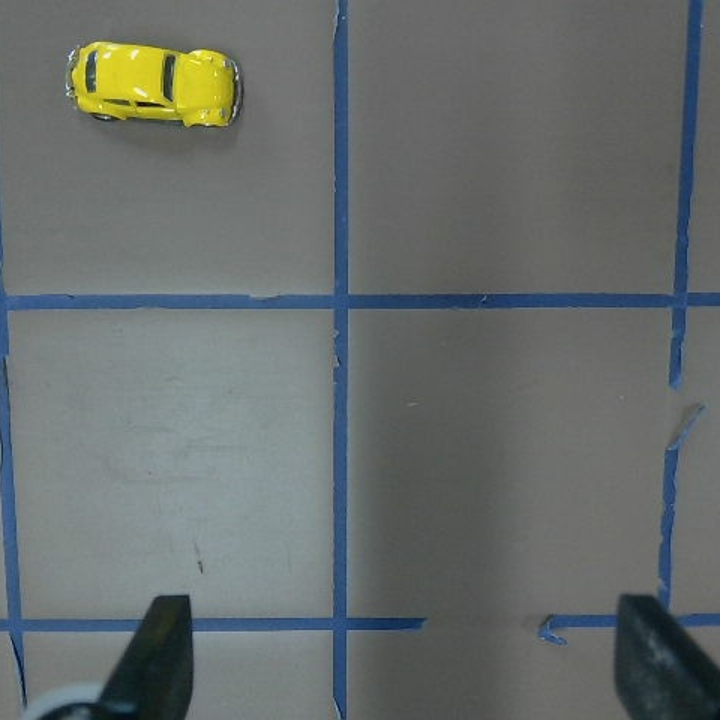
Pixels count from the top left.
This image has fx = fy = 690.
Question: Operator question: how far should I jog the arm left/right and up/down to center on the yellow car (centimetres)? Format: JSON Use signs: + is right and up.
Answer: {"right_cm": -15.8, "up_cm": 20.7}

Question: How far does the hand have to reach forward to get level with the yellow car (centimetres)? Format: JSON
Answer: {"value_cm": 30.9}

